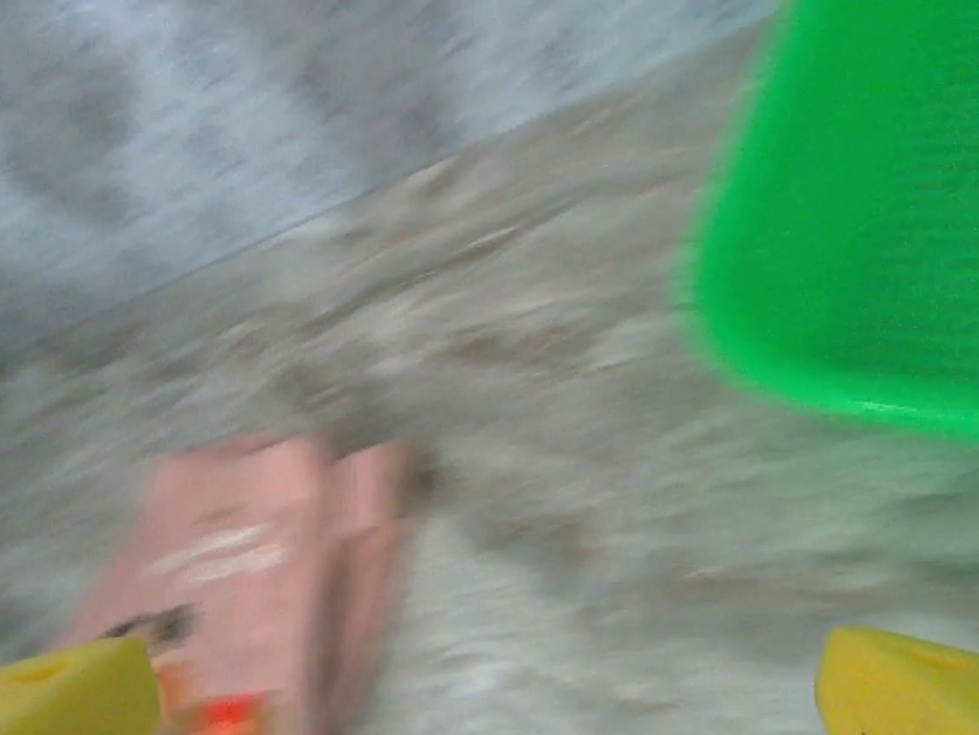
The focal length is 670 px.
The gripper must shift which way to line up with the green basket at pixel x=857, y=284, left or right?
From what I can see, right.
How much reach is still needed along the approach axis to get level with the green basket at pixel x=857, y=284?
Approx. 24.5 centimetres.
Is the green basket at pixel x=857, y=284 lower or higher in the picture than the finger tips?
In the picture, the green basket at pixel x=857, y=284 appears higher than the finger tips.
